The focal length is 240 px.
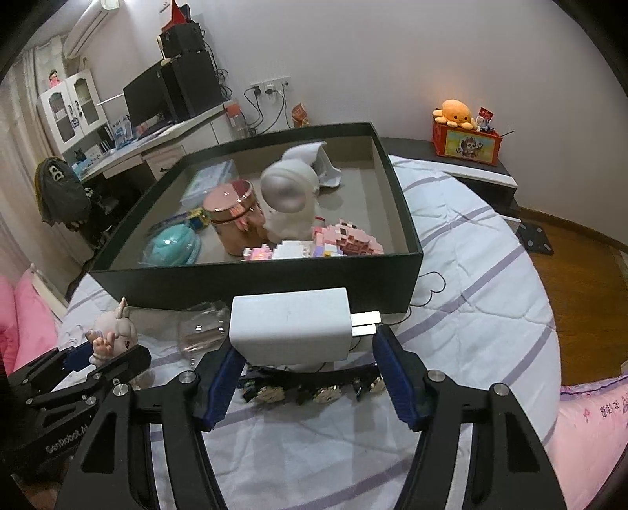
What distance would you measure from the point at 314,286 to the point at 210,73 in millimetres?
1439

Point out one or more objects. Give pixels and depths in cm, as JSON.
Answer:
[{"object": "white charger block", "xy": [291, 330], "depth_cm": 9.0}]

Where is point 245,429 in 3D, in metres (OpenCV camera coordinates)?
(-0.037, 0.093, 0.114)

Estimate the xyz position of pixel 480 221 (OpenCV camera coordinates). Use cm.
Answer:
(16.4, -4.5, 18.7)

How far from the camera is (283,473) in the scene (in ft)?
0.309

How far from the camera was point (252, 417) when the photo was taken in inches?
4.71

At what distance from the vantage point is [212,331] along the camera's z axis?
0.482 feet

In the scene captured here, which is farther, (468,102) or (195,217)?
(468,102)

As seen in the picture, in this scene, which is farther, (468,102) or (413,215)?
(468,102)

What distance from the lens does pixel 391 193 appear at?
17.6cm

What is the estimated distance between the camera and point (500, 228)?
7.07 inches

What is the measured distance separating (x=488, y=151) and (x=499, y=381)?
1160 mm

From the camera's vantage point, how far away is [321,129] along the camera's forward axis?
268 millimetres

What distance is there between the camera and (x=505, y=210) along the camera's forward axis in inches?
31.22

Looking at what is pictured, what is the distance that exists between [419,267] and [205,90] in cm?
139.9

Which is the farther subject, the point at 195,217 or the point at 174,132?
the point at 174,132

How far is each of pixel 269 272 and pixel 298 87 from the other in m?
1.318

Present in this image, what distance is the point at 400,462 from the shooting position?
0.290ft
